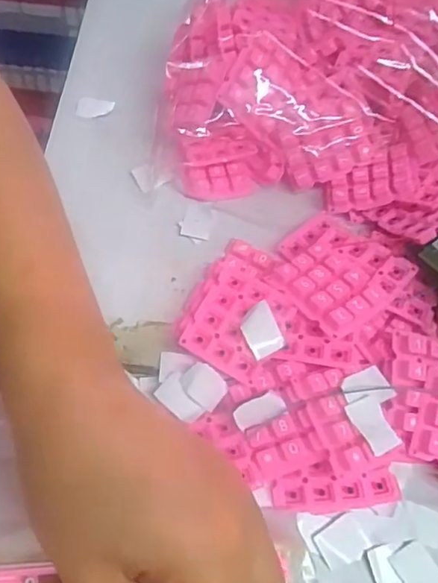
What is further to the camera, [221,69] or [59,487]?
[221,69]

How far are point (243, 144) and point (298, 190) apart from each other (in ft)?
0.17

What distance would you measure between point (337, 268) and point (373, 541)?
15.4 centimetres

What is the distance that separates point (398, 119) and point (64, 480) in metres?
0.34

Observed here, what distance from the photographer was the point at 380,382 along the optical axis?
1.039 ft

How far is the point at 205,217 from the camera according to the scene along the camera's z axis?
14.86 inches

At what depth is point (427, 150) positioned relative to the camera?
14.92 inches

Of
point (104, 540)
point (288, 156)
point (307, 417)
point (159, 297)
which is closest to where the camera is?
point (104, 540)

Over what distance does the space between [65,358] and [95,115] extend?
278 mm

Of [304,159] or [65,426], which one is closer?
[65,426]

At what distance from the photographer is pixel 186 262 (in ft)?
1.18

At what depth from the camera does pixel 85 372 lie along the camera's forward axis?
0.20m

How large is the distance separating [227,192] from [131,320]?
0.12 m

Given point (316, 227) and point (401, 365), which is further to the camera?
point (316, 227)

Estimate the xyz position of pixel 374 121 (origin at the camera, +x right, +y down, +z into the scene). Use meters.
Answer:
(0.107, -0.120, 0.384)

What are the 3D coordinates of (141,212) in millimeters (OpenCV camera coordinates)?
(-58, -58, 380)

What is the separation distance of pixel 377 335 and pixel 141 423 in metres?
0.19

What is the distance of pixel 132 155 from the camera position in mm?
395

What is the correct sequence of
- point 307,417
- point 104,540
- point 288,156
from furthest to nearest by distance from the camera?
point 288,156 → point 307,417 → point 104,540

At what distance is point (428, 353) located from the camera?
325mm

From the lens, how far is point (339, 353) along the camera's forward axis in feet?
1.05

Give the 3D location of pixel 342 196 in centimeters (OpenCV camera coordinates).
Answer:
(8.4, -6.8, 38.3)

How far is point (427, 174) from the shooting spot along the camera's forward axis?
37.4 cm
